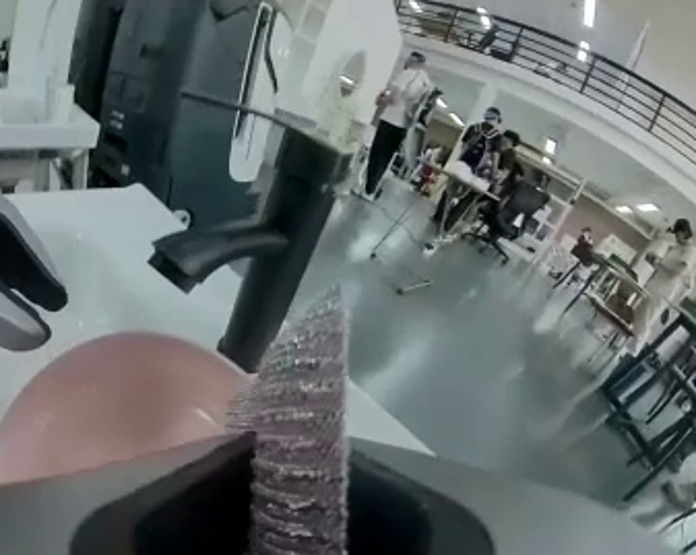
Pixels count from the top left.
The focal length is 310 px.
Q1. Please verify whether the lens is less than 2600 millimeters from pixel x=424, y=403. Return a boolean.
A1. true

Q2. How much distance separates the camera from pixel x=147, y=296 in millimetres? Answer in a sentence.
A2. I'd say 258 millimeters.

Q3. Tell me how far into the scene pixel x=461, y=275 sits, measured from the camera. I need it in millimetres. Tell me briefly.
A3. Roughly 2514 millimeters from the viewpoint.

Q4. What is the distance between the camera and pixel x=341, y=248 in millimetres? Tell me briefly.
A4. Close to 1928 millimeters.

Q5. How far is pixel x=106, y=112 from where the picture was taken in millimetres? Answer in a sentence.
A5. It's about 931 millimeters away.

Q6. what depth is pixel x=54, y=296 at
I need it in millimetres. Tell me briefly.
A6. Close to 158 millimeters.

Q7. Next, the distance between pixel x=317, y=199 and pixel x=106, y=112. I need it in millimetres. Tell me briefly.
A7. Just about 1353 millimeters.

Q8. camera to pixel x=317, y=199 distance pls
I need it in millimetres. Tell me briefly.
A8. Approximately 179 millimeters.

